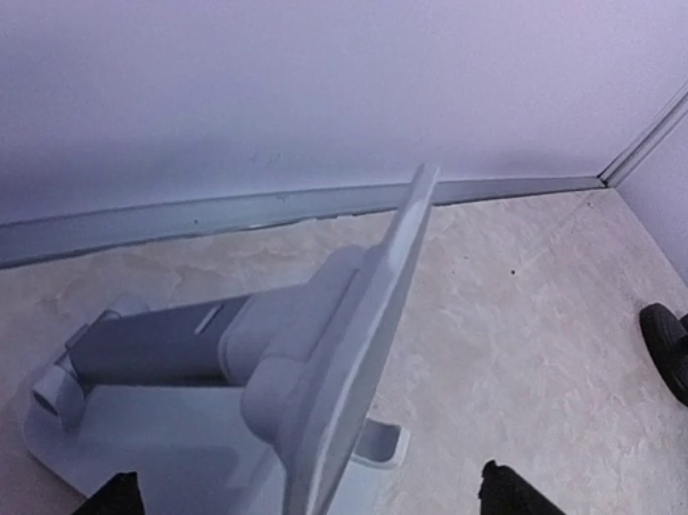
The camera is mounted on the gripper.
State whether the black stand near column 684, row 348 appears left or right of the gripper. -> Right.
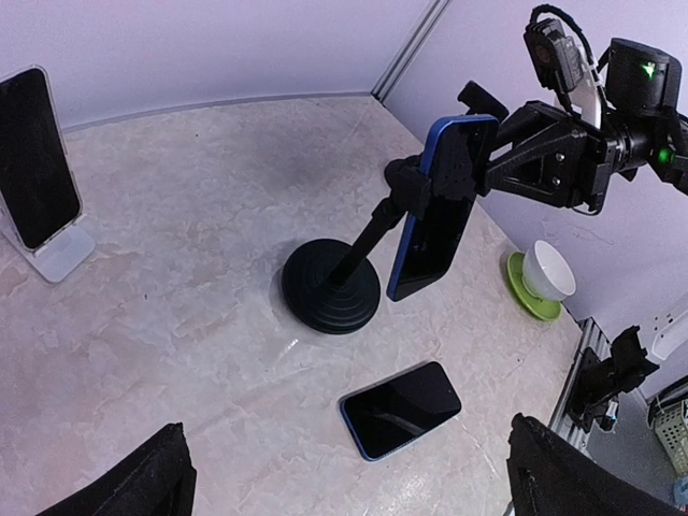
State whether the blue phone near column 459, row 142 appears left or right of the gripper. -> Right.
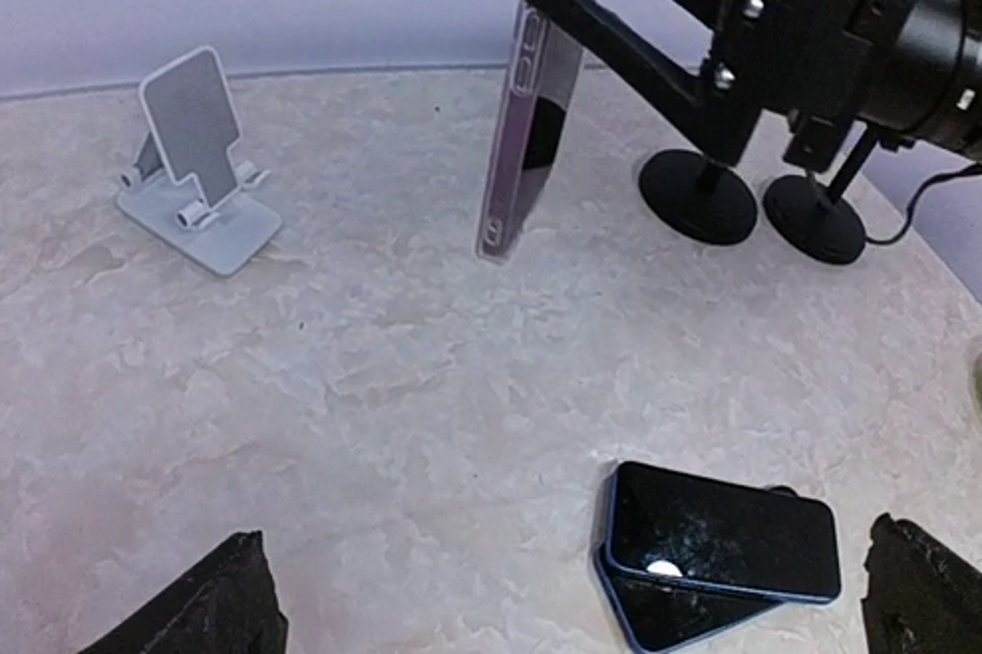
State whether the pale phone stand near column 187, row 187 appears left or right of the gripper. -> Left.
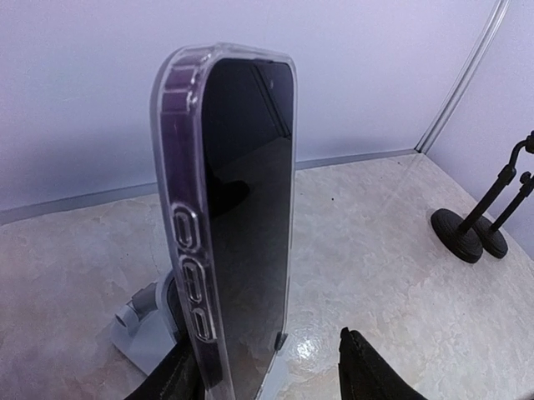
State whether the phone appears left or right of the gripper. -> Left.
